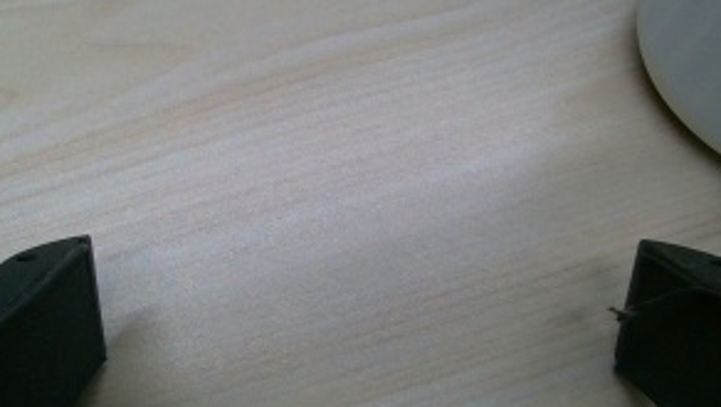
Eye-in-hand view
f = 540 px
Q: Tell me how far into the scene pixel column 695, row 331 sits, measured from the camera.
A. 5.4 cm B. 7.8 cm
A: B
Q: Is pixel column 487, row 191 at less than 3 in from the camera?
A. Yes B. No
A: B
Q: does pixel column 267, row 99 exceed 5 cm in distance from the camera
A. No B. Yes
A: B
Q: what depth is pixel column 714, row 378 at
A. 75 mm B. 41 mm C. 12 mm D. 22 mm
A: A
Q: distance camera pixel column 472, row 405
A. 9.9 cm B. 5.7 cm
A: A
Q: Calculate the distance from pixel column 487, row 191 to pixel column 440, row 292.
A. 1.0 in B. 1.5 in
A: A
